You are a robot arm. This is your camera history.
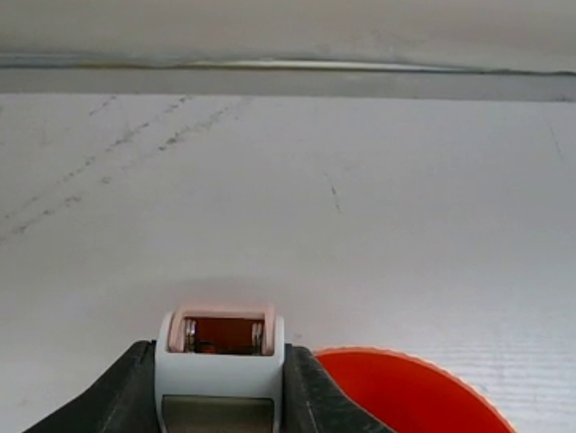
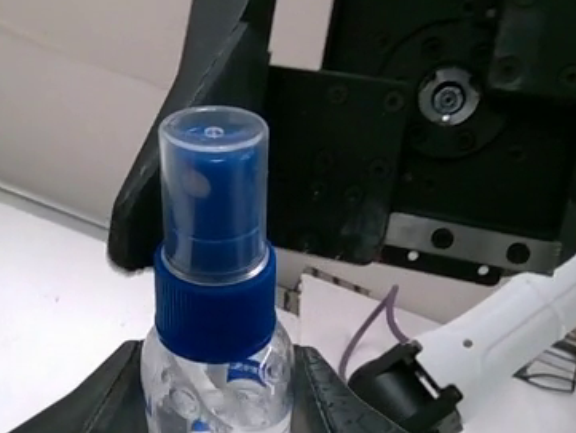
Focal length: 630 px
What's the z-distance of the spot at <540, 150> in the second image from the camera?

7.0 in.

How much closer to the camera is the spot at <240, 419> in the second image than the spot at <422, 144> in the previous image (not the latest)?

10.5 in.

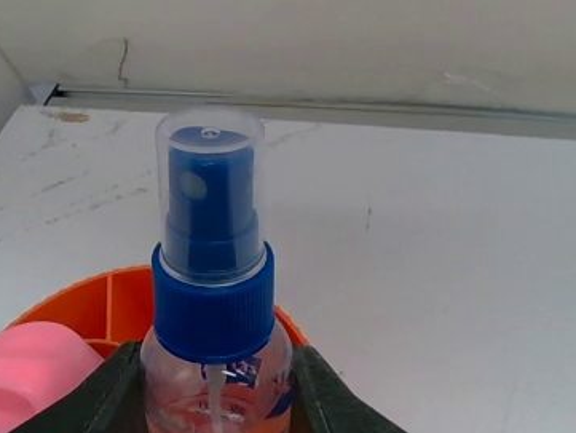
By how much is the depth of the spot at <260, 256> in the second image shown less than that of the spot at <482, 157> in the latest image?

9.5 in.

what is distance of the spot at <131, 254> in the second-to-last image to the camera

4.3 in.

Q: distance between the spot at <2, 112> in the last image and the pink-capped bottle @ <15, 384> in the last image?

16.9 in.

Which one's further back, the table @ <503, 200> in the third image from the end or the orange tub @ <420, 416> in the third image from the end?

The table.

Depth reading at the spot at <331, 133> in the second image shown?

6.9 in.

